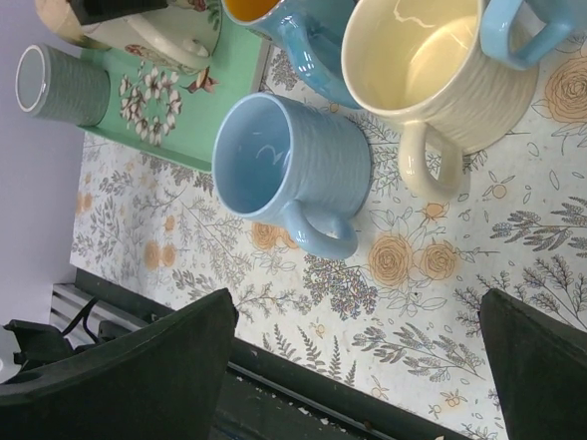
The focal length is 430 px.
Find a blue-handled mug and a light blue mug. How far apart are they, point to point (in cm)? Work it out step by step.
Blue-handled mug: at (303, 24), depth: about 26.6 cm
Light blue mug: at (291, 169), depth: about 28.8 cm
Difference across the image: about 8.7 cm
Depth difference = 28.8 - 26.6 = 2.2 cm
Straight-line distance = sqrt(difference across the image^2 + depth difference^2) = sqrt(8.7^2 + 2.2^2) = 9.0 cm
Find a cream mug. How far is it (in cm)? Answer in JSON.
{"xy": [424, 79], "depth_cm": 32.0}
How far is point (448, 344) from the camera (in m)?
0.30
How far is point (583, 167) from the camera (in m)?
0.26
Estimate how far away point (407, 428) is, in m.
0.33
